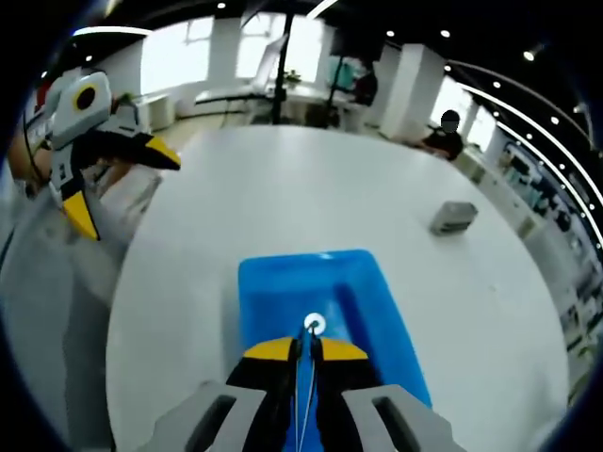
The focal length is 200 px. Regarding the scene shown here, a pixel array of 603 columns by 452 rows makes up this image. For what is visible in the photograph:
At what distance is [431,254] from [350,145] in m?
0.428

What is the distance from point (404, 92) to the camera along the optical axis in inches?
98.98

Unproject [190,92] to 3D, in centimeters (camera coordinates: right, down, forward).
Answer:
(-219.7, -287.5, 259.5)

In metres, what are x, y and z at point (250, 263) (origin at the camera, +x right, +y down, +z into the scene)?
(-0.044, 0.018, 0.157)

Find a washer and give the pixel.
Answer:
(314, 324)

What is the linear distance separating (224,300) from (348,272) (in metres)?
0.128

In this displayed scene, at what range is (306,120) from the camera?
2226 millimetres

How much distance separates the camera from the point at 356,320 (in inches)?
7.27

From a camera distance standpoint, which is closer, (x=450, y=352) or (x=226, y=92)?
(x=450, y=352)

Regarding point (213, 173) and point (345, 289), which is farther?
point (213, 173)

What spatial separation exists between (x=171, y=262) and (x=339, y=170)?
1.198ft

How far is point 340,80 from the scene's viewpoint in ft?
4.231

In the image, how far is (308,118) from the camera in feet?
7.220

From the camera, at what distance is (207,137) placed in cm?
46.6

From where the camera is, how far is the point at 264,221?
0.269 meters

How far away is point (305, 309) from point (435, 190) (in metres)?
0.512

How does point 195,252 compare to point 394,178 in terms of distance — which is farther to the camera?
point 394,178

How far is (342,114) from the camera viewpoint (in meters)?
1.821
